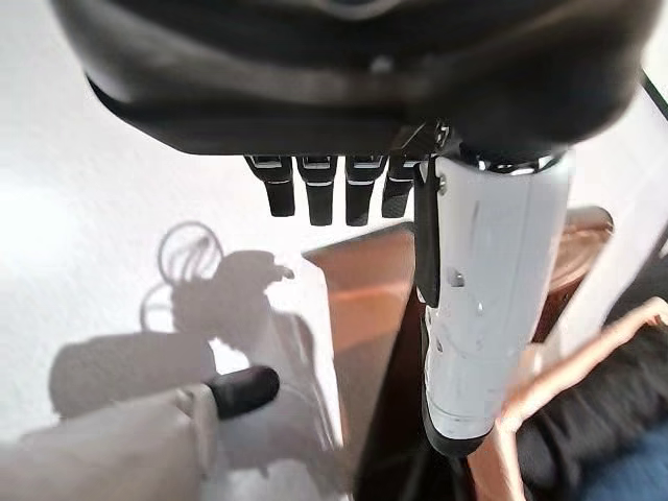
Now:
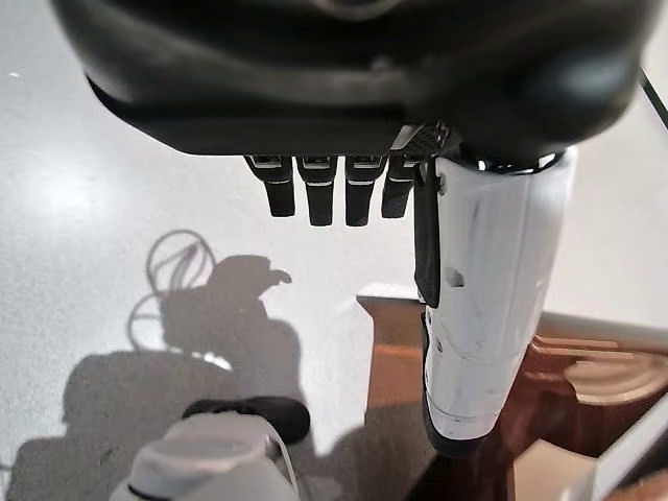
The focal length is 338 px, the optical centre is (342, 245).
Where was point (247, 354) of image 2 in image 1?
[201, 336]
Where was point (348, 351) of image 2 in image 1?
[304, 307]
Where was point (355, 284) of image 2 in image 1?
[297, 241]
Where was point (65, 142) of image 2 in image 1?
out of view
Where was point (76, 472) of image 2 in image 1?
out of view
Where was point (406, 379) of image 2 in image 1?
[368, 318]
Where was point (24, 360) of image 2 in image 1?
out of view
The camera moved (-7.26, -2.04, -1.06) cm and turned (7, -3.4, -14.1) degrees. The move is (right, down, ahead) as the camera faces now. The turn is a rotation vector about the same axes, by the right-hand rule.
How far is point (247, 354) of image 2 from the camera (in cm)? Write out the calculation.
Match in image 1: (201, 336)
Lens distortion: small
With the camera's turn undone = (201, 336) rotated by (-7, 3.4, 14.1) degrees = (196, 343)
Parallax in x = 196 - 247 = -51 px
Pixels from centre = 196 - 342 = -146 px
Depth = (focal length · move right - pixels from centre · move ahead) / parallax = (338 · (-7.26) - (-146) · (-1.06)) / (-51) = (-2453.88 - 154.76) / (-51) = -2608.64 / (-51) = 51.1 cm
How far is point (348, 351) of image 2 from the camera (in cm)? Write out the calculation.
Match in image 1: (304, 307)
Lens distortion: small
With the camera's turn undone = (304, 307) rotated by (-7, 3.4, 14.1) degrees = (304, 341)
Parallax in x = 304 - 348 = -44 px
Pixels from centre = 304 - 342 = -38 px
Depth = (focal length · move right - pixels from centre · move ahead) / parallax = (338 · (-7.26) - (-38) · (-1.06)) / (-44) = (-2453.88 - 40.28) / (-44) = -2494.16 / (-44) = 56.7 cm
